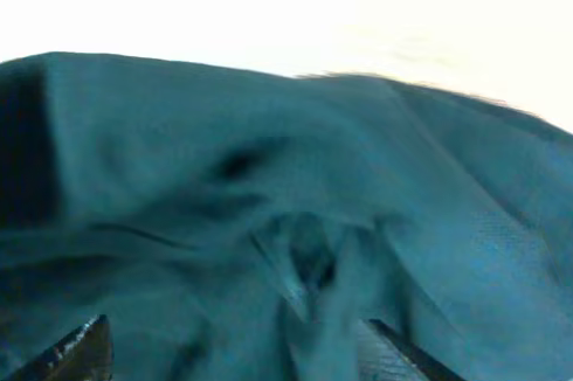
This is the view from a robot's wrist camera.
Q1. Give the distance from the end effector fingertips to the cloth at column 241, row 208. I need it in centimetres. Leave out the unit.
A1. 9.8

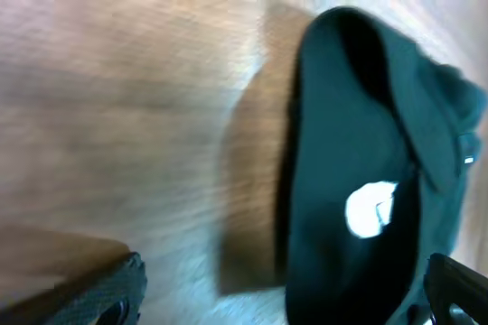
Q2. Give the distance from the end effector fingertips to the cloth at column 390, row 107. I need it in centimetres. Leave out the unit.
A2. 10.7

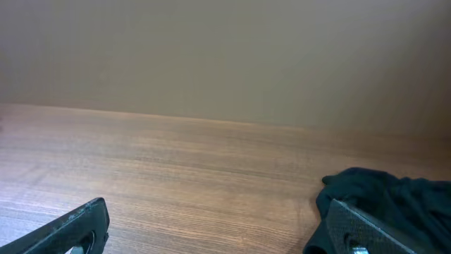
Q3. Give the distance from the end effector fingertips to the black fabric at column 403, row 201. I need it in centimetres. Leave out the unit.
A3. 33.1

